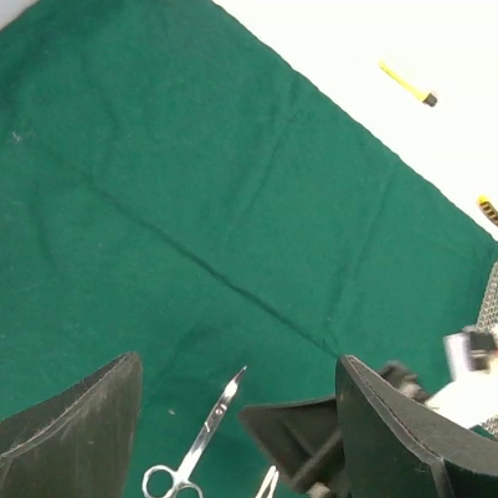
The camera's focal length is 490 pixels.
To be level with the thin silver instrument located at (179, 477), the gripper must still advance 6.5cm.
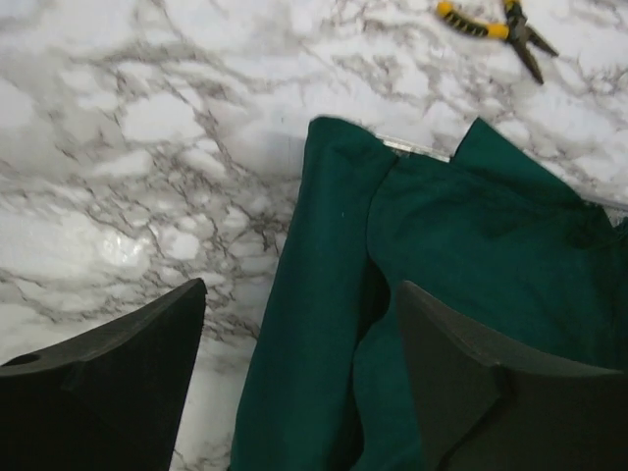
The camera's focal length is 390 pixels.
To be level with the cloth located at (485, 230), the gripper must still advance 14.5cm.
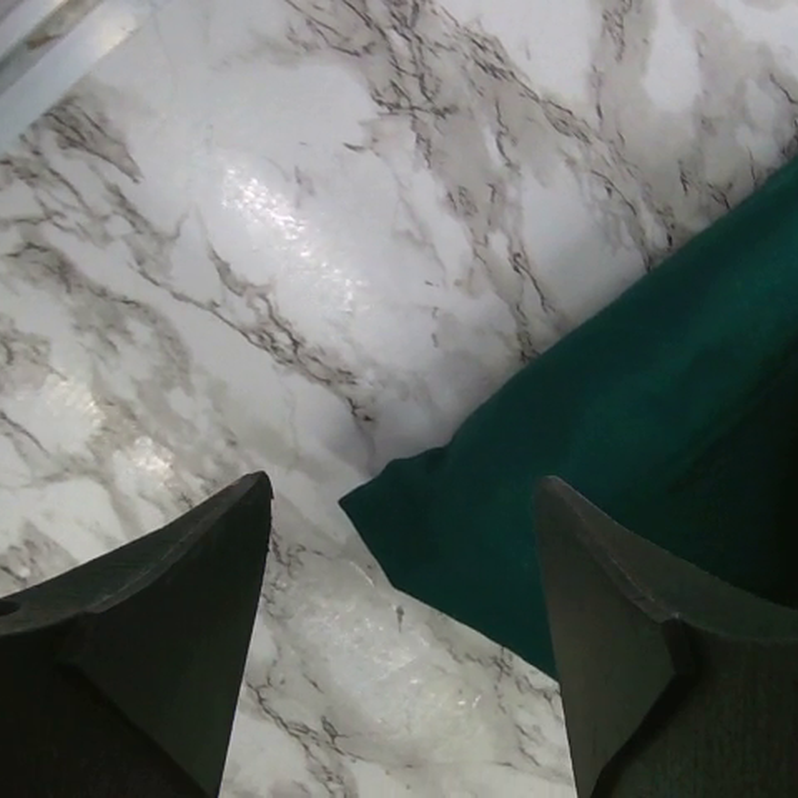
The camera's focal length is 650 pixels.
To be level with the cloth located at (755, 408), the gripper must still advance 10.1cm.
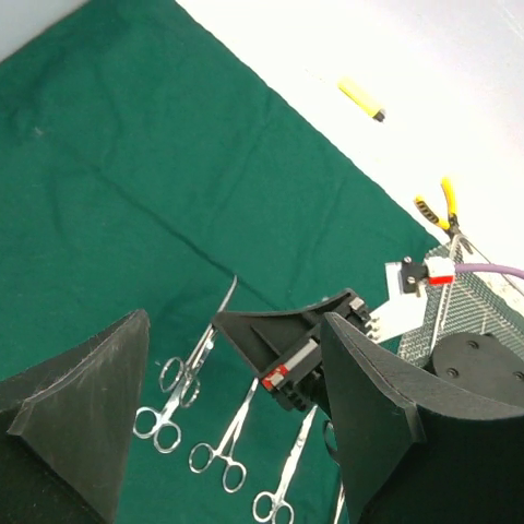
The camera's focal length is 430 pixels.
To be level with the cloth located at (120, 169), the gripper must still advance 30.7cm.
